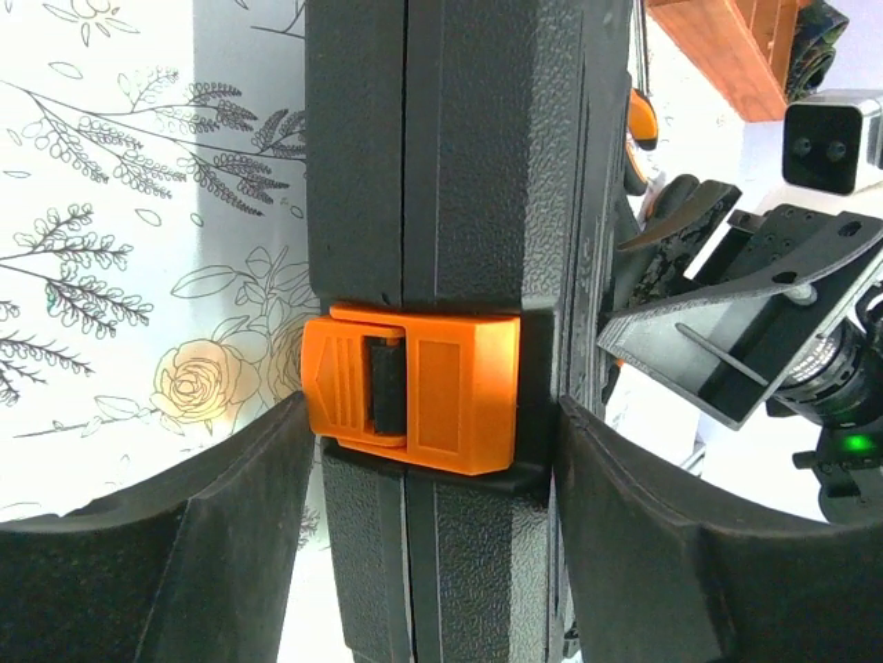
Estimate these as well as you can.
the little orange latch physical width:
37 mm
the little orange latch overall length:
55 mm
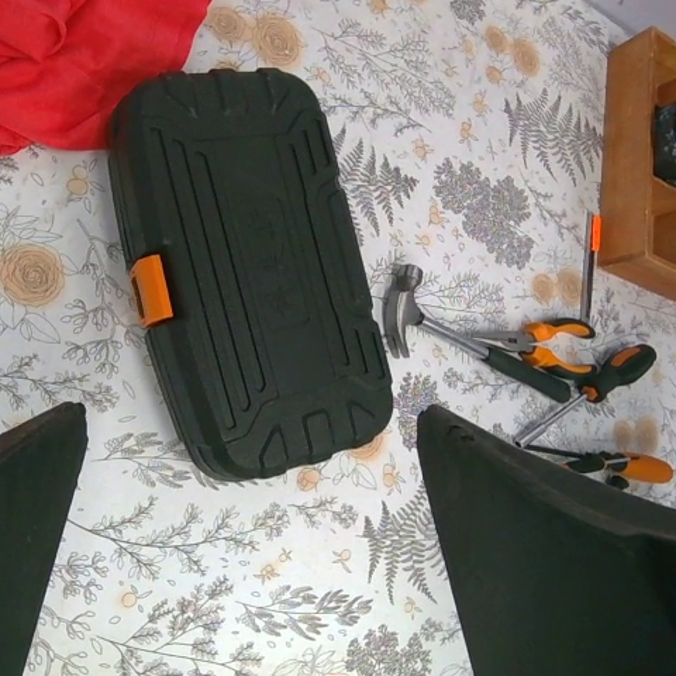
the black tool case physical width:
141 mm
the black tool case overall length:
236 mm
